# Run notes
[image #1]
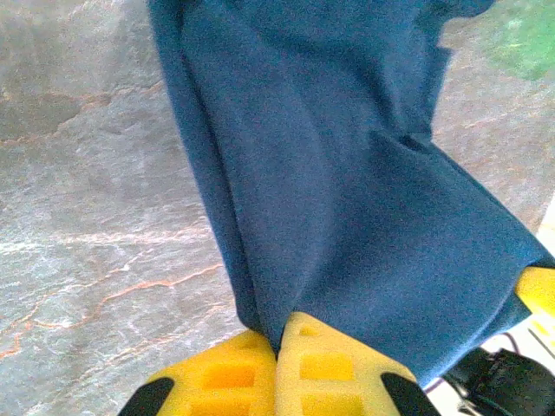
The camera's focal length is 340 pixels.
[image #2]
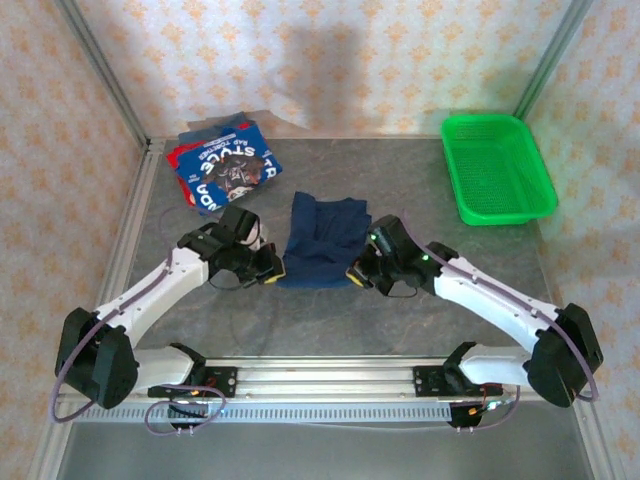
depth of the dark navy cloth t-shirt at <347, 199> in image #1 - 22.6 cm
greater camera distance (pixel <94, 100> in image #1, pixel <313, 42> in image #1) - pixel <313, 42> in image #1
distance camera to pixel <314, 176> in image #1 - 21.5 cm
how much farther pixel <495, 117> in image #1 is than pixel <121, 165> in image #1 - 19.8 cm
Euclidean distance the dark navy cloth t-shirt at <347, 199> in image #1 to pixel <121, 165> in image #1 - 13.8 cm
